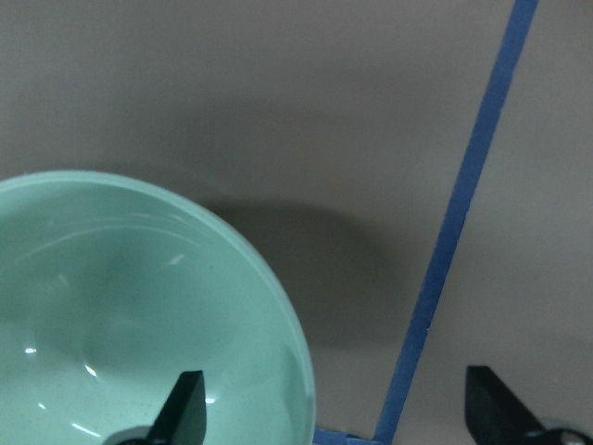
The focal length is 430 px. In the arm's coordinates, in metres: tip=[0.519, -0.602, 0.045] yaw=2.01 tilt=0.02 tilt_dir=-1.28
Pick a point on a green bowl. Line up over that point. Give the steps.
Green bowl: pixel (131, 289)
Going straight down, the gripper lands at: (328, 335)
Offset right in the picture ≈ -0.088 m
Offset up in the picture ≈ 0.026 m
Picture right, in the arm's axes = (cos(yaw), sin(yaw)) = (cos(2.01), sin(2.01)) = (-0.425, 0.905)
Picture up, in the arm's axes = (-sin(yaw), cos(yaw)) = (-0.905, -0.425)
Move = offset right × picture right + offset up × picture up = -0.088 × (-0.425, 0.905) + 0.026 × (-0.905, -0.425) = (0.014, -0.091) m
New position = tip + move = (0.519, -0.602) + (0.014, -0.091) = (0.533, -0.693) m
Distance to move = √(0.014² + (-0.091)²) = 0.092 m
Lined up before the move (within 0.02 m)? 0.092 ≥ 0.02, so no
